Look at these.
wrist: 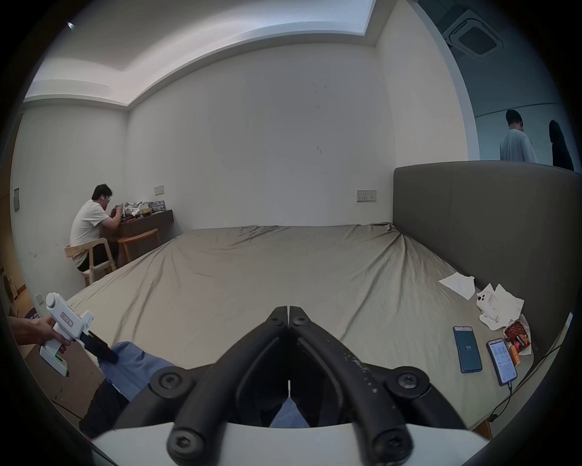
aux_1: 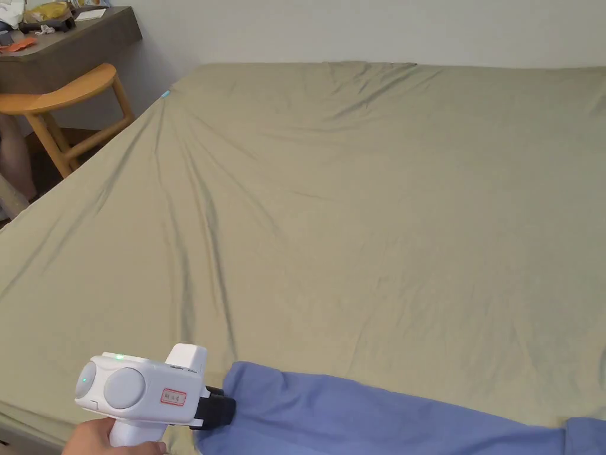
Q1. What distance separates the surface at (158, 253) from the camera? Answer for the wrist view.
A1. 101.6 cm

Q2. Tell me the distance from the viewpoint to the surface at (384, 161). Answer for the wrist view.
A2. 125.1 cm

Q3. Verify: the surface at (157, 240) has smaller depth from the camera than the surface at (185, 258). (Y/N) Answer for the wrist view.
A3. N

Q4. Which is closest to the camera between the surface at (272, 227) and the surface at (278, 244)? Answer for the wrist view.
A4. the surface at (278, 244)

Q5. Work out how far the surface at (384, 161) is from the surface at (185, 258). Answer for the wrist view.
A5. 167.2 cm

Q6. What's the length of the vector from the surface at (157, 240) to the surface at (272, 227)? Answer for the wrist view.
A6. 114.9 cm

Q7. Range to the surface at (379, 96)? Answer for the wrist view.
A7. 107.3 cm

